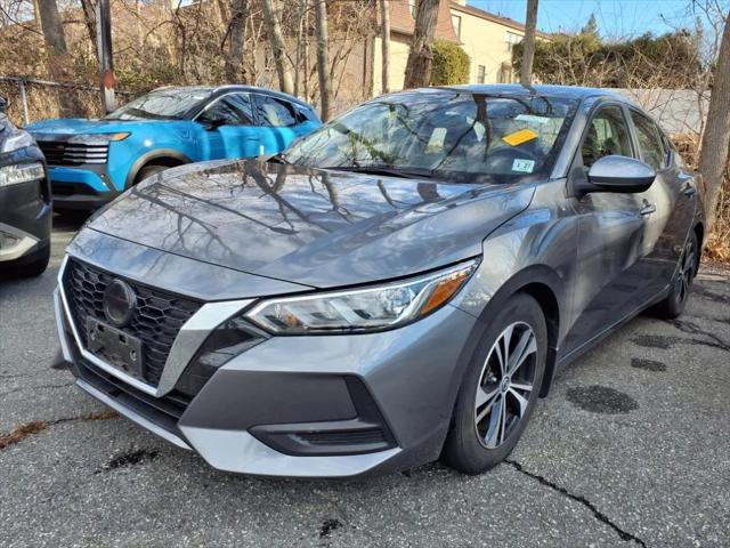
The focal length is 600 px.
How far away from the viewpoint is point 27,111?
10.5m

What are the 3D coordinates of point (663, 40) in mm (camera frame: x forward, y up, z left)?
(11016, 4312, -5514)

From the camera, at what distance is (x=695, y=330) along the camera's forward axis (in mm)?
4438

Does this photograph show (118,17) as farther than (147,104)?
Yes

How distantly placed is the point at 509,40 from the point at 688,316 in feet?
126

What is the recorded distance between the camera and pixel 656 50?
39.7ft

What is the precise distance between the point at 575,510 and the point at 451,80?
29.6 metres

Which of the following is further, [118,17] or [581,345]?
[118,17]

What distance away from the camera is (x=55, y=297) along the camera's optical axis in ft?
8.22

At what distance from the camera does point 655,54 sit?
1196 centimetres

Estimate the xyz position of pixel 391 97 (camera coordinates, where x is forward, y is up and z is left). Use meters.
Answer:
(3.80, 1.13, -0.17)

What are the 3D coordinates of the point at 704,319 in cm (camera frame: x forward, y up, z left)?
(473, -36, -269)

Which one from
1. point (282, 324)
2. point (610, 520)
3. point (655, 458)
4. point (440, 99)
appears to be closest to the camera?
point (282, 324)

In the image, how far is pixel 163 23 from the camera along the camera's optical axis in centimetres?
1388

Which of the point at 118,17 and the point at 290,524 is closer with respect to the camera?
the point at 290,524

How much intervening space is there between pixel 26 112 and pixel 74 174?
5534 millimetres

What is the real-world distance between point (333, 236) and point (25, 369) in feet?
6.97

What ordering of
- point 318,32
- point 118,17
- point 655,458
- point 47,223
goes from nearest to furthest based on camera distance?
point 655,458 → point 47,223 → point 318,32 → point 118,17

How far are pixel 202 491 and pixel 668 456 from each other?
2011 millimetres

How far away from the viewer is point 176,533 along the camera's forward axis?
2000 millimetres

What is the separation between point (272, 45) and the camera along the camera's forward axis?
500 inches

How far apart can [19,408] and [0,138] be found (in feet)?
7.19

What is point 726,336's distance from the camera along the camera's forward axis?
4336 millimetres
